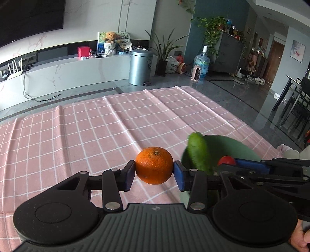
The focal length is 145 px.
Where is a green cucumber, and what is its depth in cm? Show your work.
Position in the image: (198, 153)
Endpoints: (189, 158), (208, 150)
Span in the image = √((208 - 189)² + (158 - 150)²) = 21 px
Physical span ≈ 3.2 cm
Distance from the camera = focal length · physical span / span in the image = 145 · 3.2 / 21 = 22.1 cm
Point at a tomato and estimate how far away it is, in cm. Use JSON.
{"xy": [226, 160], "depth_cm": 16.1}
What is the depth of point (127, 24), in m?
1.475
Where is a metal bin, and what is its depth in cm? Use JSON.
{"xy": [140, 67], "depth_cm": 149.3}
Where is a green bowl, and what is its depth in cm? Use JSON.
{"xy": [232, 145], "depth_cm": 28.5}
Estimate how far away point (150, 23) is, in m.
1.624
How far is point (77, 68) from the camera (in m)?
1.299
